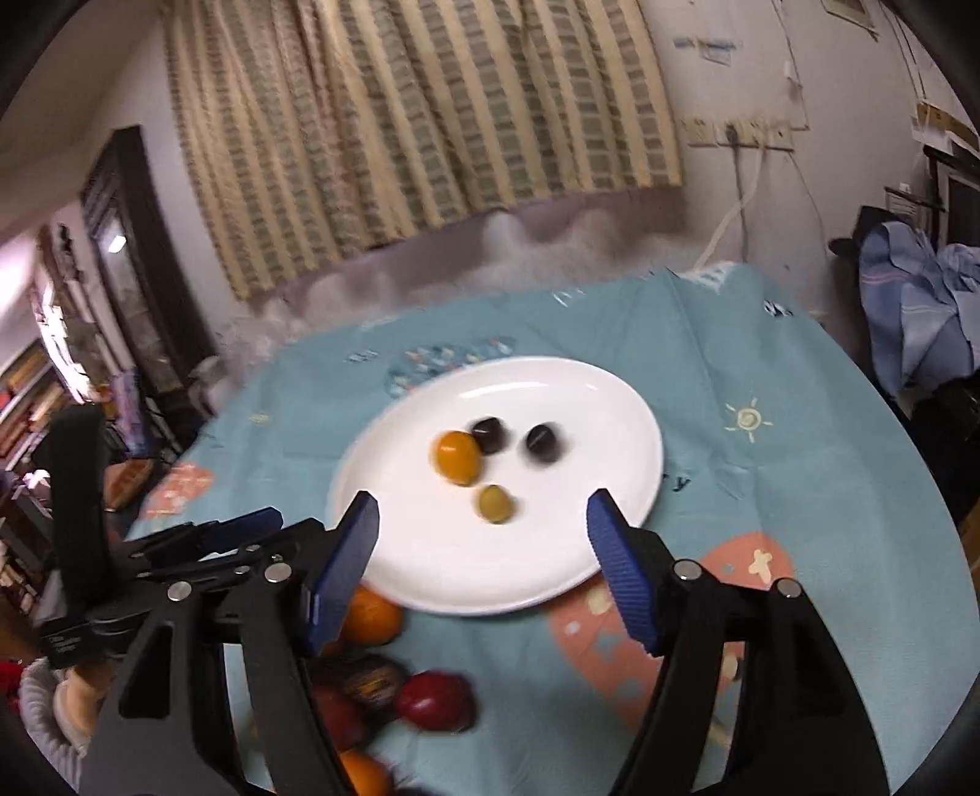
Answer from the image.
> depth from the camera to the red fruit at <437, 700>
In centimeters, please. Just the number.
14.3
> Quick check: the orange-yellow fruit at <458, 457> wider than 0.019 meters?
Yes
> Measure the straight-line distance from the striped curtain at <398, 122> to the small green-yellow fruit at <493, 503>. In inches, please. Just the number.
34.5
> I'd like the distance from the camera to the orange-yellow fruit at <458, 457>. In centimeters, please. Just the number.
28.8
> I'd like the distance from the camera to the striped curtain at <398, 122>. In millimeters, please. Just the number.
695
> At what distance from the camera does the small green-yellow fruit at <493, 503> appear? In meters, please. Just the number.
0.253
